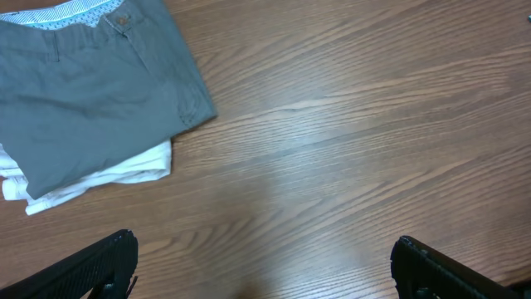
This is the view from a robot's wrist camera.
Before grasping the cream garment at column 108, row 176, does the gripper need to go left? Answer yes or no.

Yes

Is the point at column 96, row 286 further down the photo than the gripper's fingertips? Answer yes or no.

Yes

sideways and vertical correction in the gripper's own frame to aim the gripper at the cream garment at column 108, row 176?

0.238 m to the left / 0.141 m down

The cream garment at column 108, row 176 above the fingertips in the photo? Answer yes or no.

Yes

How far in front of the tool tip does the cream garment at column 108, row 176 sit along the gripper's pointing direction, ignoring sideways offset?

0.273 m

